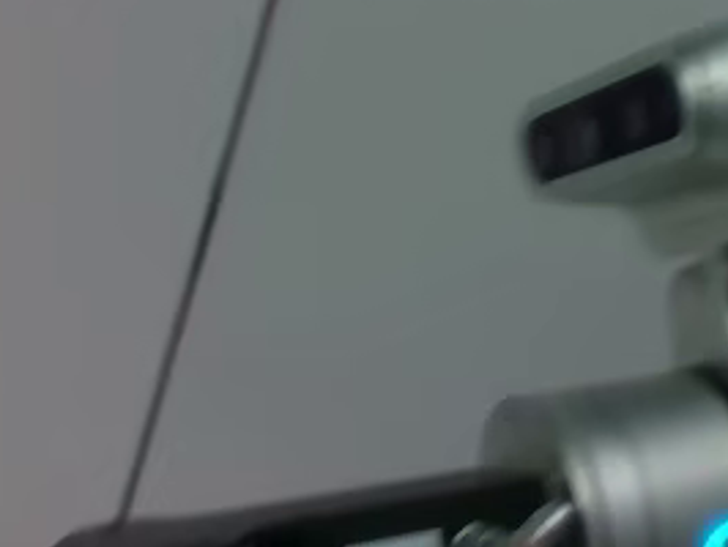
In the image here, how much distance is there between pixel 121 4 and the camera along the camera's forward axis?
0.694 metres

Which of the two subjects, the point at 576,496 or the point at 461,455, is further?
the point at 461,455

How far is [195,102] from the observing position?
694 mm

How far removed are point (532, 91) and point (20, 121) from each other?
0.213 metres

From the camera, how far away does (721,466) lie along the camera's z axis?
0.394m

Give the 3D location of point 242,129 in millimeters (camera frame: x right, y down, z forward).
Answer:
(-50, -60, 693)

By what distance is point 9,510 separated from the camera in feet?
2.375

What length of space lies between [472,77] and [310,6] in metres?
0.073

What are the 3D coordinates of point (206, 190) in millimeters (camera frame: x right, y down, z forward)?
(-65, -35, 698)

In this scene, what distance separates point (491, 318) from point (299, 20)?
0.479ft

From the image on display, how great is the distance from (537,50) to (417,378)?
0.473 ft

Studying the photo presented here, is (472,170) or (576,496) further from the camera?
(472,170)

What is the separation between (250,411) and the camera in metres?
0.704

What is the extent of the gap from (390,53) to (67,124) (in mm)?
138

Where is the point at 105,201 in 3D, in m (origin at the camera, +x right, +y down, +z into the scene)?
(-0.107, -0.031, 0.704)

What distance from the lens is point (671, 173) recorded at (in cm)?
39.9

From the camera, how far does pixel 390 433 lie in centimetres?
69.5

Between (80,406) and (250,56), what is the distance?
0.534 feet

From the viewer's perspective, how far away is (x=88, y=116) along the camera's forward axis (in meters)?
0.702

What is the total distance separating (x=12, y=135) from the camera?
2.321 feet
